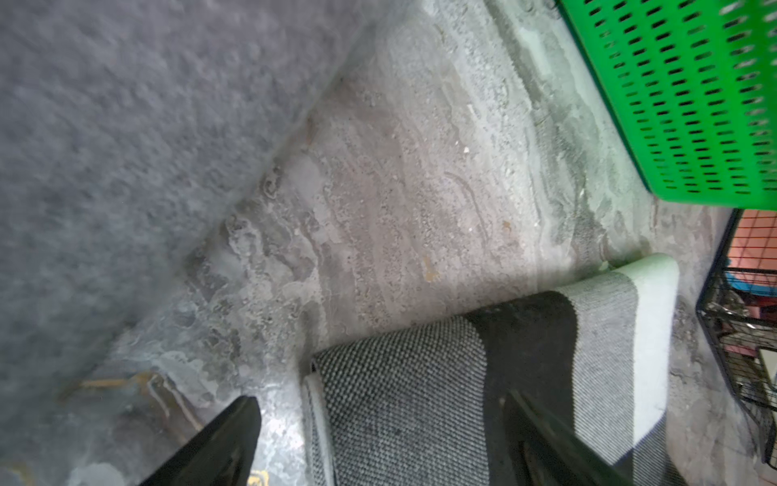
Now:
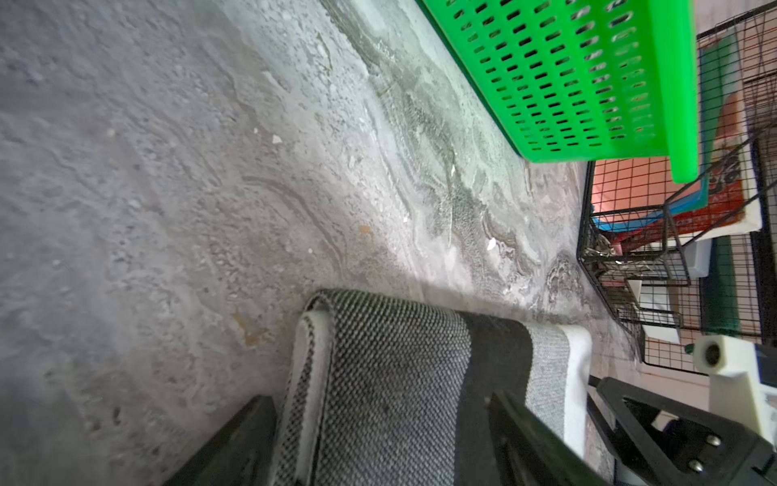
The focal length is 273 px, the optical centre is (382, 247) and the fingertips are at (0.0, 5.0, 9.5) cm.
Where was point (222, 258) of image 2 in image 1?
[425, 220]
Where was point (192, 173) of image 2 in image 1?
[421, 164]
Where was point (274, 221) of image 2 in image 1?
[454, 204]
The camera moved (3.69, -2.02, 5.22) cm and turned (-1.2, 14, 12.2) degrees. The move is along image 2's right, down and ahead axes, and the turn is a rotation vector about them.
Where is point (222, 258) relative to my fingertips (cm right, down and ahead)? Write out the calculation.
Same point in image 1: (425, 220)
Lens distortion: small
Corrected for the turn = (425, 220) rotated by (1.2, -14, -12.2) degrees = (351, 213)
Parallax in x = 351 - 222 = 129 px
Pixels from centre = 351 - 382 = -31 px
Depth = (focal length * move right - pixels from centre * move ahead) / parallax = (273 * 3.69 - (-31) * 5.22) / 129 = (1007.37 - (-161.82)) / 129 = 1169.19 / 129 = 9.1 cm
Right of the camera = (x - centre x) * depth / focal length = (222 - 382) * 9.1 / 273 = -5.3 cm
Down from the camera = (y - centre y) * depth / focal length = (258 - 247) * 9.1 / 273 = 0.4 cm
From the fingertips = (right, down, depth) - fingertips = (-5.3, 0.4, 9.1) - (0.0, 5.0, 9.5) = (-5.3, -4.6, -0.4) cm
If I closed now, would that point be between the fingertips? no
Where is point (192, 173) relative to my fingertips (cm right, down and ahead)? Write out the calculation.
Same point in image 1: (421, 164)
Lens distortion: small
Corrected for the turn = (421, 164) rotated by (1.2, -14, -12.2) degrees = (335, 158)
Parallax in x = 335 - 192 = 143 px
Pixels from centre = 335 - 382 = -47 px
Depth = (focal length * move right - pixels from centre * move ahead) / parallax = (273 * 3.69 - (-47) * 5.22) / 143 = (1007.37 - (-245.34)) / 143 = 1252.71 / 143 = 8.8 cm
Right of the camera = (x - centre x) * depth / focal length = (192 - 382) * 8.8 / 273 = -6.1 cm
Down from the camera = (y - centre y) * depth / focal length = (173 - 247) * 8.8 / 273 = -2.4 cm
From the fingertips = (right, down, depth) - fingertips = (-6.1, -2.4, 8.8) - (0.0, 5.0, 9.5) = (-6.1, -7.4, -0.7) cm
If I closed now, would that point be between the fingertips? no
